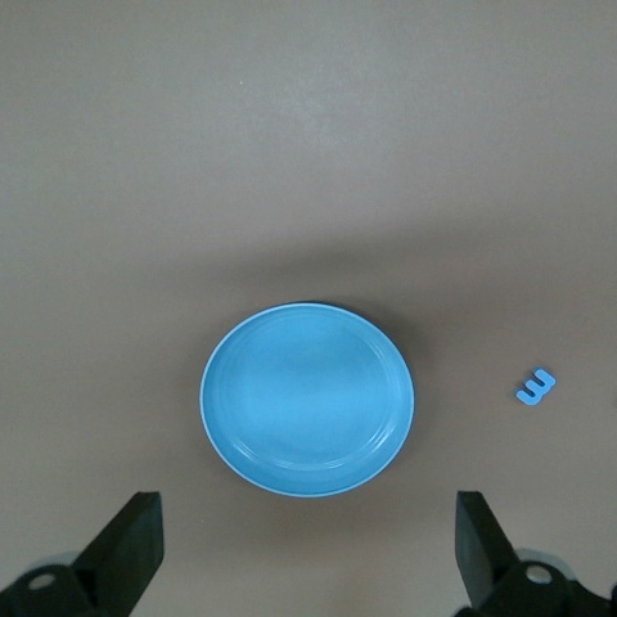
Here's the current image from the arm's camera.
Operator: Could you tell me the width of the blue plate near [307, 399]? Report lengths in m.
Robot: 0.20
